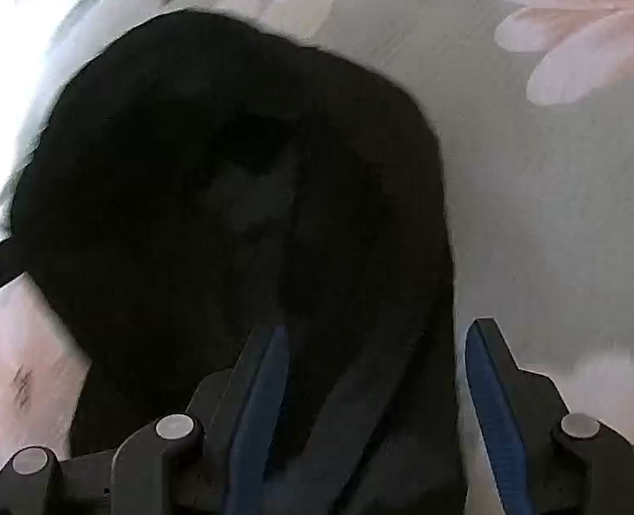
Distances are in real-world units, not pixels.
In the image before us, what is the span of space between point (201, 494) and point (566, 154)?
0.189 m

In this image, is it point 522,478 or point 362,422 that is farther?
point 362,422

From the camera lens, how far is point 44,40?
545mm

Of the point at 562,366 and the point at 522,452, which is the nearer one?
the point at 522,452

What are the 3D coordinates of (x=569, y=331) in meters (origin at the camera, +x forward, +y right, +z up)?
(0.169, 0.091, -0.029)

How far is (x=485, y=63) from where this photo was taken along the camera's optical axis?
22.7 cm

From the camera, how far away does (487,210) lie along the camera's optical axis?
7.91 inches

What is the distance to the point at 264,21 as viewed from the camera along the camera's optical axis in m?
0.323

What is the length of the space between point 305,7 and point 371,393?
0.815 ft

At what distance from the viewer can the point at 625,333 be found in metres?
0.158

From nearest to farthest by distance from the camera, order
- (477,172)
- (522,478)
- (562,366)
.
(522,478) → (562,366) → (477,172)

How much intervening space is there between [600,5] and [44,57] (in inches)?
22.66

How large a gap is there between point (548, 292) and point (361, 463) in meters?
0.095

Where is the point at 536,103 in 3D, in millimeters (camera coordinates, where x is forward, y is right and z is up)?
(207, 98, 69)

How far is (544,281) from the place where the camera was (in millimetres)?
180

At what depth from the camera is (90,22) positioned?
485 millimetres

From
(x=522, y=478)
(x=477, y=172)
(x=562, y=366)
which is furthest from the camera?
(x=477, y=172)

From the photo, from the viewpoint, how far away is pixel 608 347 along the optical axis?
0.159 meters

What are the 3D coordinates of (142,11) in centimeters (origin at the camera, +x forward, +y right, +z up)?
(42.8, -17.5, 22.9)

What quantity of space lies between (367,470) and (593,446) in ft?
0.400

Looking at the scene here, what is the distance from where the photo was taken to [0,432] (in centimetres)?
30.0
